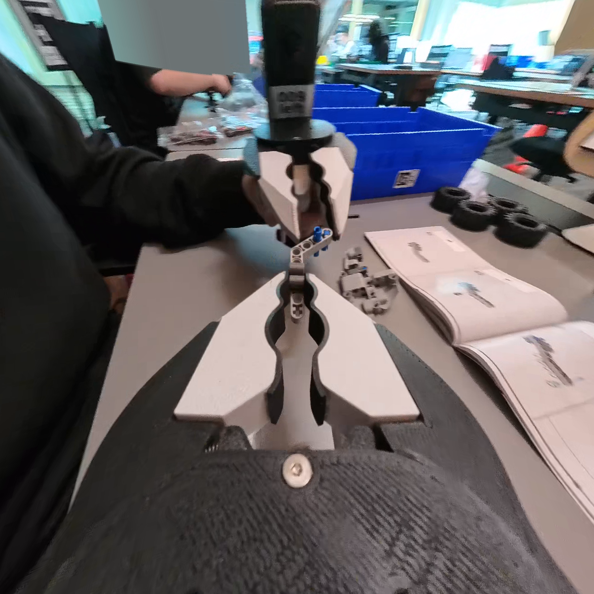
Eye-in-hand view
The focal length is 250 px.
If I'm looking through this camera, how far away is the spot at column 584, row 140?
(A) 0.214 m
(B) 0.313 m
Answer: (B) 0.313 m
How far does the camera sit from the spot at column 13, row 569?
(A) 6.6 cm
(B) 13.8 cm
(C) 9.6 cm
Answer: (B) 13.8 cm
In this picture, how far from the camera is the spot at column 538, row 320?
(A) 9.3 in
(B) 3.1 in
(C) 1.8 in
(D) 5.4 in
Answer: (A) 9.3 in
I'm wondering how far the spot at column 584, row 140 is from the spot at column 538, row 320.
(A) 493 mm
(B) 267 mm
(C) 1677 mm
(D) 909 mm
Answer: (B) 267 mm
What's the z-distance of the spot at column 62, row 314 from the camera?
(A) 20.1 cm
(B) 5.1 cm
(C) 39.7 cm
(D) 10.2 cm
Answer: (A) 20.1 cm
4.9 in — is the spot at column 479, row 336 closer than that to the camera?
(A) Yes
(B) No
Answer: (B) No
